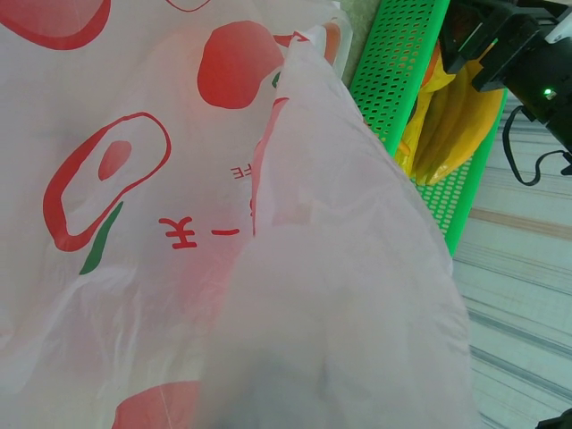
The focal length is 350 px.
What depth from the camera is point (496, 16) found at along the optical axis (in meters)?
0.30

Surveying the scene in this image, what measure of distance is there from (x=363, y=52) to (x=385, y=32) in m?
0.03

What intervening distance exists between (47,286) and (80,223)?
0.04m

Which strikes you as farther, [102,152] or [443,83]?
[443,83]

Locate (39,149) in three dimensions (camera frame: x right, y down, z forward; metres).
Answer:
(-0.137, -0.035, 0.194)

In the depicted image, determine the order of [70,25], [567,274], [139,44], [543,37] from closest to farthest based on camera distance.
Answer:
1. [70,25]
2. [139,44]
3. [543,37]
4. [567,274]

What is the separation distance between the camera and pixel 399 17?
0.34m

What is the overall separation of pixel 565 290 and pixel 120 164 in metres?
0.82

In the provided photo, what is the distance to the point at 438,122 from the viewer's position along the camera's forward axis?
468 mm

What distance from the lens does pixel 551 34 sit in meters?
0.29

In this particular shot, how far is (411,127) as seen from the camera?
1.449 feet

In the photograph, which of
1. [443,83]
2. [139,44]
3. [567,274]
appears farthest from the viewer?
[567,274]

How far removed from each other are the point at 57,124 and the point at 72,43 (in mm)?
48

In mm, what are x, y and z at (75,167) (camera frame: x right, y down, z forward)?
(-124, -27, 207)

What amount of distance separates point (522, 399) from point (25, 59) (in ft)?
2.93

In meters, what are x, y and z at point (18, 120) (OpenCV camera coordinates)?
(-0.143, -0.050, 0.186)

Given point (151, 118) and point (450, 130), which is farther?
point (450, 130)

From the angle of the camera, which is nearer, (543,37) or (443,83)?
(543,37)

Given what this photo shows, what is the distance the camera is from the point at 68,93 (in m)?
0.20

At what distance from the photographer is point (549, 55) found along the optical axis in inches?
11.52

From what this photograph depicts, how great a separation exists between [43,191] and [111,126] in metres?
0.06

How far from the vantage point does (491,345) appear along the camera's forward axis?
72.4 centimetres

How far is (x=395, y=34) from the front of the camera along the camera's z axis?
340mm
